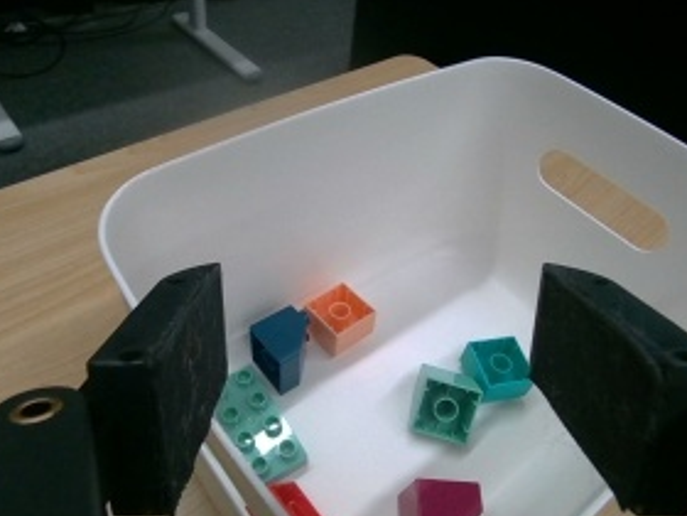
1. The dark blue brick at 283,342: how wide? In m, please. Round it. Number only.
0.03
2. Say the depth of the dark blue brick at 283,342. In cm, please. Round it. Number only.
29
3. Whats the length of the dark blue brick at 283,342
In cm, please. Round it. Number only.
4
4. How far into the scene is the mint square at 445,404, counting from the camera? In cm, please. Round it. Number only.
30
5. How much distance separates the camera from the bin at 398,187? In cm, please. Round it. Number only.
32
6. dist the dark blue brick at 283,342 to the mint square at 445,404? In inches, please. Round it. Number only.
4
